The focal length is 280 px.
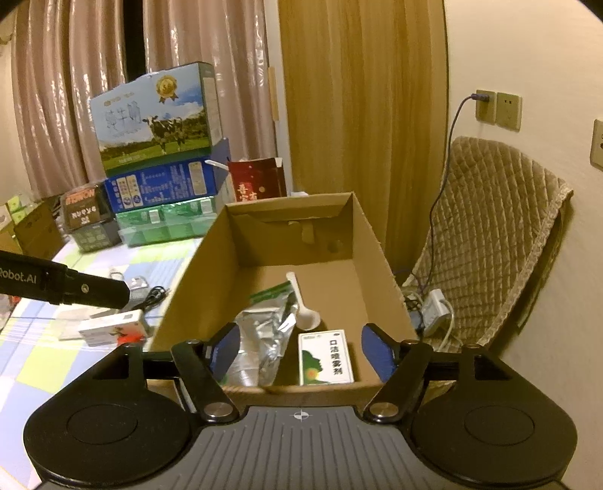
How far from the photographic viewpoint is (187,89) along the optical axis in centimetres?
43.4

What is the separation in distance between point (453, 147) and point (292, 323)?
0.66 metres

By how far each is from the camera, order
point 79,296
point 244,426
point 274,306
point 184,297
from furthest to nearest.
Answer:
point 274,306 → point 184,297 → point 79,296 → point 244,426

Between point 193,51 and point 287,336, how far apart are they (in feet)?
5.15

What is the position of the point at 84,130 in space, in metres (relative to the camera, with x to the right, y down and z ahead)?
(-1.283, -0.773, 1.175)

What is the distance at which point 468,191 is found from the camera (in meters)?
0.63

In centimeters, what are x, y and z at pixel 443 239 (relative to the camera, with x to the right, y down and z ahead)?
(41.7, -6.2, 75.2)

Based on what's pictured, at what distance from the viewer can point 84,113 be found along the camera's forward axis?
1122 millimetres

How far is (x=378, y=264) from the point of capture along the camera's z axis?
29.8cm

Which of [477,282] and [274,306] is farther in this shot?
[477,282]

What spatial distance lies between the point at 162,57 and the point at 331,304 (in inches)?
62.75

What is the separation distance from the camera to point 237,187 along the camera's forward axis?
0.55 m

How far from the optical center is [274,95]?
955 millimetres

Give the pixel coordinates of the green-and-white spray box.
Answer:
(326,358)

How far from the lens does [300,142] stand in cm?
71.8

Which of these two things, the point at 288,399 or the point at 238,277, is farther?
the point at 238,277

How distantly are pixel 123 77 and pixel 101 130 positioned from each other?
3.612ft

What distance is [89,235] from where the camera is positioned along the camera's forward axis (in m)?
0.58
